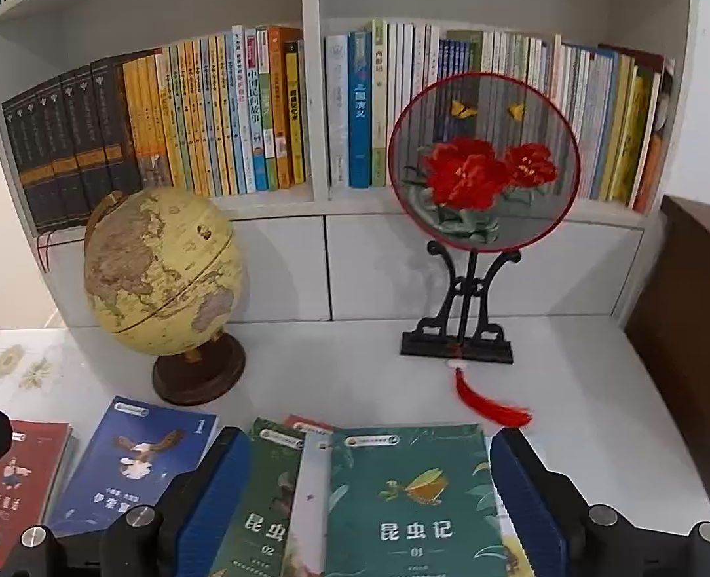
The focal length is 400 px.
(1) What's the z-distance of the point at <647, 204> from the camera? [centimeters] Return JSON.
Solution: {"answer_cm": 48.9}
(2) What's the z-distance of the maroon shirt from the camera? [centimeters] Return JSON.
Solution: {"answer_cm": null}
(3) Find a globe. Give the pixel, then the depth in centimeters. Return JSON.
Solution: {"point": [163, 271], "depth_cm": 35.1}
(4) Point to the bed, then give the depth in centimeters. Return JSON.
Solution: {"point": null, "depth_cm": null}
